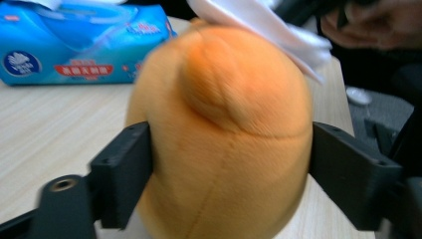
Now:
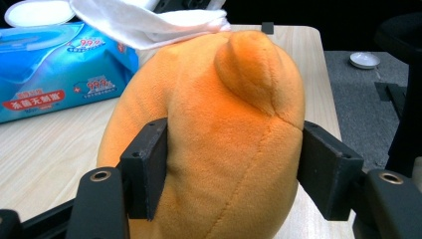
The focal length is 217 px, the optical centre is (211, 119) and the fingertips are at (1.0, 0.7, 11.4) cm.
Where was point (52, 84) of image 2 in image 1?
[105, 58]
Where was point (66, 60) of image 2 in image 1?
[125, 39]
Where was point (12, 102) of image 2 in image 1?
[63, 66]
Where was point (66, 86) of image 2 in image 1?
[116, 62]
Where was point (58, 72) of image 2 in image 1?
[114, 48]
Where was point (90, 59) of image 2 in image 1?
[146, 43]
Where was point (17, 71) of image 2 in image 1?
[78, 39]
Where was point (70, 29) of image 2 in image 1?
[126, 11]
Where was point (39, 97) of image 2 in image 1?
[89, 67]
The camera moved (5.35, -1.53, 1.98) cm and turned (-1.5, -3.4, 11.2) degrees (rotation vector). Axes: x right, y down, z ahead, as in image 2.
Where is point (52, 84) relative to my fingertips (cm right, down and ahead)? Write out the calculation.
Match in image 1: (105, 58)
Lens distortion: small
Without the rotation = (105, 58) rotated by (1.5, 3.4, -11.2) degrees = (110, 74)
Shift in x = 110 - 52 = 58 px
Pixels from centre = 110 - 211 = -101 px
Depth = (focal length * move right - pixels from centre * move ahead) / shift = (217 * 5.35 - (-101) * 1.98) / 58 = (1160.95 - (-199.98)) / 58 = 1360.93 / 58 = 23.5 cm
Right of the camera ~ -17.4 cm
Down from the camera ~ -3.9 cm
From the fingertips = (right, down, depth) - fingertips = (-17.4, -3.9, 23.5) - (1.0, 0.7, 11.4) = (-18.4, -4.6, 12.1) cm
Would closing now pinch that exact spot? no
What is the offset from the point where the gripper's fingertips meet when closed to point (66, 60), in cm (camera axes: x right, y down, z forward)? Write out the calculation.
Match in image 1: (125, 39)
Lens distortion: small
Without the rotation = (125, 39) rotated by (1.5, 3.4, -11.2) degrees = (125, 51)
Shift in x = 125 - 66 = 59 px
Pixels from centre = 125 - 211 = -86 px
Depth = (focal length * move right - pixels from centre * move ahead) / shift = (217 * 5.35 - (-86) * 1.98) / 59 = (1160.95 - (-170.28)) / 59 = 1331.23 / 59 = 22.6 cm
Right of the camera ~ -15.3 cm
Down from the camera ~ -6.2 cm
From the fingertips = (right, down, depth) - fingertips = (-15.3, -6.2, 22.6) - (1.0, 0.7, 11.4) = (-16.3, -6.9, 11.2) cm
Would closing now pinch that exact spot? no
